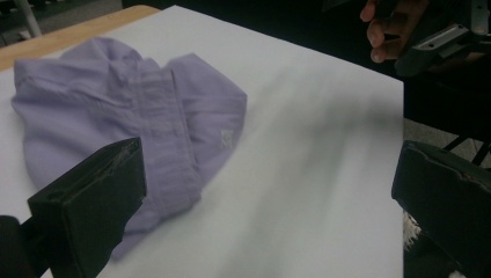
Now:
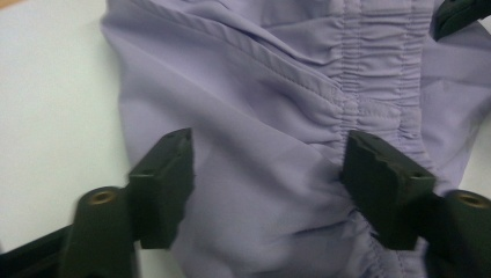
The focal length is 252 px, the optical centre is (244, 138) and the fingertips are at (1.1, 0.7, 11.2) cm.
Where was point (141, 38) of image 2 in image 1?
[39, 107]
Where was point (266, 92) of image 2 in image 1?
[107, 124]
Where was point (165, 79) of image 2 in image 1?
[53, 126]
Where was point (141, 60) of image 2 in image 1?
[38, 118]
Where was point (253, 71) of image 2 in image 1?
[98, 115]
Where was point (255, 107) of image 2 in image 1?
[103, 133]
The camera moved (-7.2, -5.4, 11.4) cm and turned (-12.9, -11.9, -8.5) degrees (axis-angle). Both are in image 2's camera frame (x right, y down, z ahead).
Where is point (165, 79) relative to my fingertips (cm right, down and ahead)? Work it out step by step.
Same point in image 1: (53, 126)
Lens distortion: small
With the camera's turn undone = (53, 126) rotated by (12.9, 11.9, 8.5) degrees = (126, 50)
Shift in x = 126 − 165 = -39 px
Pixels from centre = 126 − 244 = -118 px
Depth = (focal length × move right − pixels from centre × move ahead) / shift = (252 × (-7.2) − (-118) × 11.4) / (-39) = (-1814.4 − (-1345.2)) / (-39) = -469.2 / (-39) = 12.0 cm
Right of the camera = (x − centre x) × depth / focal length = (165 − 244) × 12.0 / 252 = -3.8 cm
Down from the camera = (y − centre y) × depth / focal length = (79 − 138) × 12.0 / 252 = -2.8 cm
From the fingertips = (right, down, depth) − fingertips = (-3.8, -2.8, 12.0) − (1.1, 0.7, 11.2) = (-4.9, -3.5, 0.8) cm
Between the fingers? no
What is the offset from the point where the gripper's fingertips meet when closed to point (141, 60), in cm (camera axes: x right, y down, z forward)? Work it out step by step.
Same point in image 1: (38, 118)
Lens distortion: small
With the camera's turn undone = (38, 118) rotated by (12.9, 11.9, 8.5) degrees = (114, 41)
Shift in x = 114 − 141 = -27 px
Pixels from centre = 114 − 244 = -130 px
Depth = (focal length × move right − pixels from centre × move ahead) / shift = (252 × (-7.2) − (-130) × 11.4) / (-27) = (-1814.4 − (-1482)) / (-27) = -332.4 / (-27) = 12.3 cm
Right of the camera = (x − centre x) × depth / focal length = (141 − 244) × 12.3 / 252 = -5.0 cm
Down from the camera = (y − centre y) × depth / focal length = (60 − 138) × 12.3 / 252 = -3.8 cm
From the fingertips = (right, down, depth) − fingertips = (-5.0, -3.8, 12.3) − (1.1, 0.7, 11.2) = (-6.1, -4.5, 1.1) cm
Between the fingers? no
